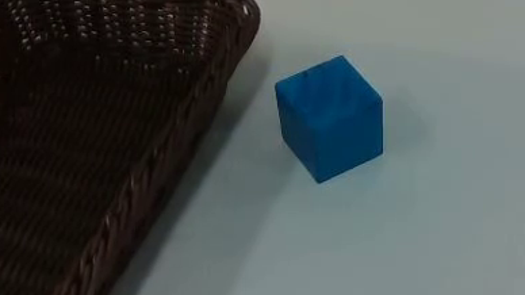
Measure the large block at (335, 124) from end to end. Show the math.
Real size ≈ 6.7 cm
Edges: (309, 68), (354, 166)
Apparent size = √((354 - 309)² + (166 - 68)²) = 108 px
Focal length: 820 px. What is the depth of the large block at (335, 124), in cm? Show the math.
Distance from the camera = focal length · real size / apparent size = 820 · 6.7 / 108 = 50.9 cm
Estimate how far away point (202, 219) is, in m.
0.497
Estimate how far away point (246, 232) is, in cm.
49.0
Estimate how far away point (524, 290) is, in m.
0.453
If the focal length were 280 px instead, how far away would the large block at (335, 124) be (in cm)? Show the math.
Distance from the camera = focal length · real size / apparent size = 280 · 6.7 / 108 = 17.4 cm
